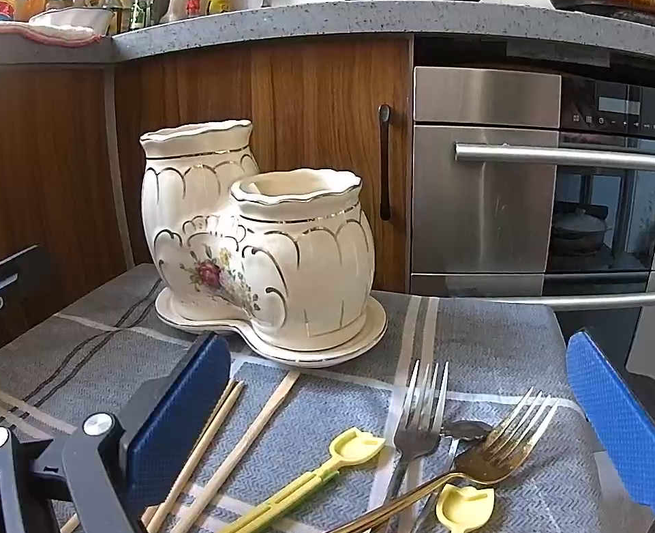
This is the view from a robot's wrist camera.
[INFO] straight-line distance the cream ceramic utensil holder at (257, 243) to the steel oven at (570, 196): 47.2 centimeters.
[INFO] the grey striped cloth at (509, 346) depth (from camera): 27.3 centimeters.
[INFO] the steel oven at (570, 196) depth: 50.7 centimeters.
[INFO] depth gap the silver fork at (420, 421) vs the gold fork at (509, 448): 4.1 centimeters.
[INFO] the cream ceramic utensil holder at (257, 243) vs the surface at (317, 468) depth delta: 4.3 centimeters.
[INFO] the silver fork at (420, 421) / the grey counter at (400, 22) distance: 44.1 centimeters.
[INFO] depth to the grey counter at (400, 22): 44.0 centimeters.
